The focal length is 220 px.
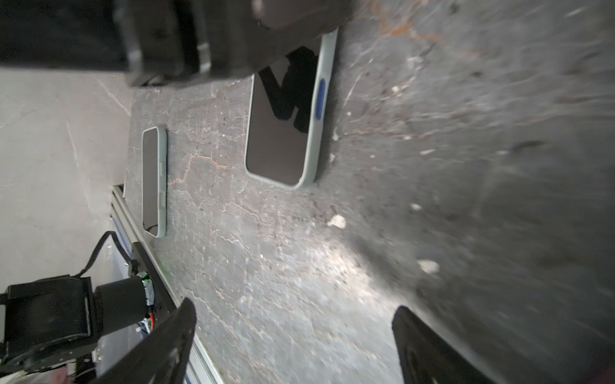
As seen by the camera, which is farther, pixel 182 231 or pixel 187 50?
pixel 182 231

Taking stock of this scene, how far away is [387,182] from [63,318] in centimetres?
36.1

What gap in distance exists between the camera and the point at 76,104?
0.426m

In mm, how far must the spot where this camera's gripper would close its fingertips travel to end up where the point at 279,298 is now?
80

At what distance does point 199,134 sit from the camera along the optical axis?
0.249 metres

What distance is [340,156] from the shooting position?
134 mm

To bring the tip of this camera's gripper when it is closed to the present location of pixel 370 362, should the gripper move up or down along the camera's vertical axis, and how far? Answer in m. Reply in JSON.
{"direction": "down", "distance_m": 0.041}

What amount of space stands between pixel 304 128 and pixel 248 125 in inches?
2.41

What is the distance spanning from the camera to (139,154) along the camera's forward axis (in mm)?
390

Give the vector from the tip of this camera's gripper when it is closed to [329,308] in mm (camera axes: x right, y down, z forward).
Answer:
(24, 20, 46)

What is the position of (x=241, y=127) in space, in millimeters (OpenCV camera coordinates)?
(-48, -56, 198)

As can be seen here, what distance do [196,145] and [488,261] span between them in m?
0.267

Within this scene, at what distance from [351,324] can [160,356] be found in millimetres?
102

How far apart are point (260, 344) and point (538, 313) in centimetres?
17.7

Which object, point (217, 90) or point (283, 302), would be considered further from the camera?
point (217, 90)

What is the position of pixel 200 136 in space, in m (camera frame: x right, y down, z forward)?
(-0.108, -0.061, 0.247)

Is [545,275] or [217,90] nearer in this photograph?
[545,275]

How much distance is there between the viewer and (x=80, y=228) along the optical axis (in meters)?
0.506

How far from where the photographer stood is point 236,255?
0.204 meters

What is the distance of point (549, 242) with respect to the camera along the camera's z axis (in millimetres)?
80

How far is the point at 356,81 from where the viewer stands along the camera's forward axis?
0.127m

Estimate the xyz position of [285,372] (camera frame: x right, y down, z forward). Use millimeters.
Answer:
(-6, 130, 165)

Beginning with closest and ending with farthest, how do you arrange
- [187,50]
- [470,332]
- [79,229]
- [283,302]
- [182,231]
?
1. [187,50]
2. [470,332]
3. [283,302]
4. [182,231]
5. [79,229]

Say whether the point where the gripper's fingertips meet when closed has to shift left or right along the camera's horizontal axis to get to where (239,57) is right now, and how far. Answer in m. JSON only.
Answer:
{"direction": "left", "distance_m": 0.017}

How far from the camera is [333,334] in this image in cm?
13.8

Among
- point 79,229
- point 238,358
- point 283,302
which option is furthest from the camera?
point 79,229
